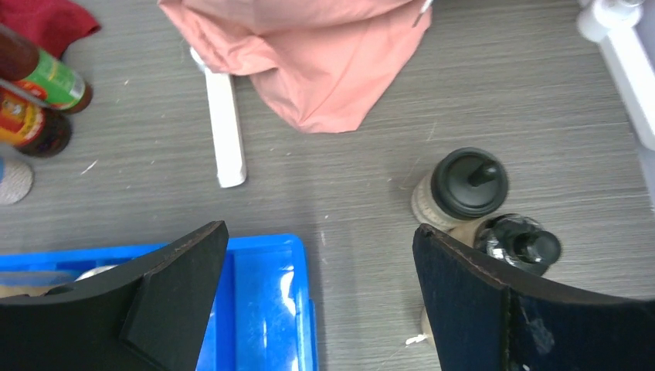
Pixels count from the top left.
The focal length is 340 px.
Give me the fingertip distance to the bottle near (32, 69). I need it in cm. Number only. 40.9
